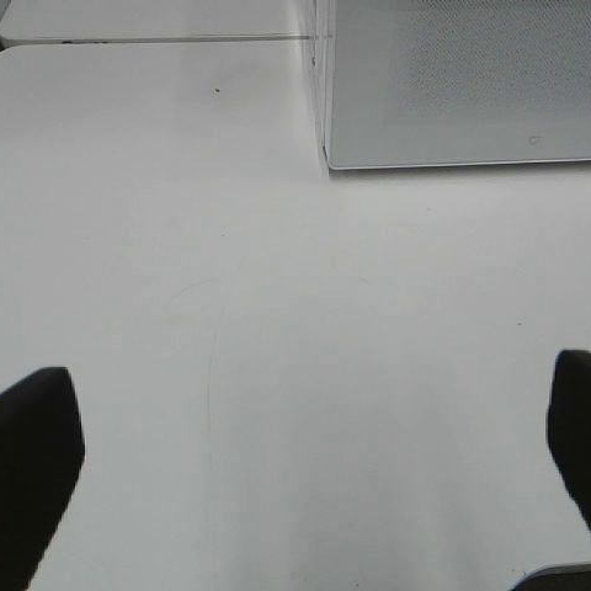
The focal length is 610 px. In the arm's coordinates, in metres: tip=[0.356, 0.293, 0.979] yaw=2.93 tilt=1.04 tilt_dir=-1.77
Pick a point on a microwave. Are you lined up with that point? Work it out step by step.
Microwave: pixel (426, 83)
Going straight down, the gripper lands: below the image
Error right in the image ≈ 0.087 m
Error up in the image ≈ 0.360 m
Image right, in the arm's axes = (cos(yaw), sin(yaw)) = (cos(2.93), sin(2.93)) = (-0.978, 0.210)
Image up, in the arm's axes = (-sin(yaw), cos(yaw)) = (-0.210, -0.978)
Move = error right × image right + error up × image up = 0.087 × (-0.978, 0.210) + 0.360 × (-0.210, -0.978) = (-0.161, -0.334) m
New position = tip + move = (0.356, 0.293) + (-0.161, -0.334) = (0.195, -0.041) m
Distance to move = √((-0.161)² + (-0.334)²) = 0.371 m
Lined up (within 0.02 m)? 0.371 ≥ 0.02, so no
